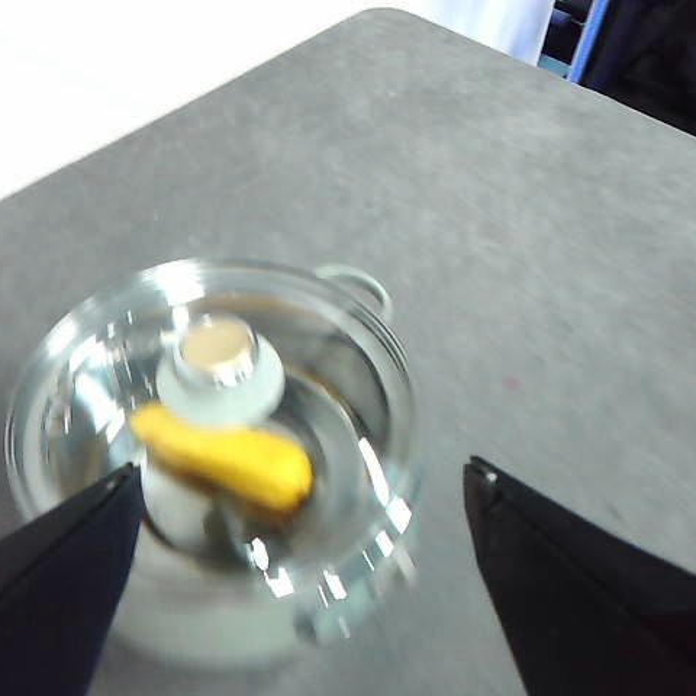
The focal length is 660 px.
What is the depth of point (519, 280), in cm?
64.3
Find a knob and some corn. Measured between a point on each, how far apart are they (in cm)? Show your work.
Knob: pixel (218, 361), depth ~ 34.2 cm
Corn: pixel (224, 453), depth ~ 42.7 cm
Gap across the image ~ 6.1 cm
Depth gap = 42.7 - 34.2 = 8.5 cm
Straight-line distance = sqrt(gap across the image**2 + depth gap**2) = sqrt(6.1**2 + 8.5**2) = 10.5 cm
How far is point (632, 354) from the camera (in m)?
0.589
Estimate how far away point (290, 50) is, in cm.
90.0
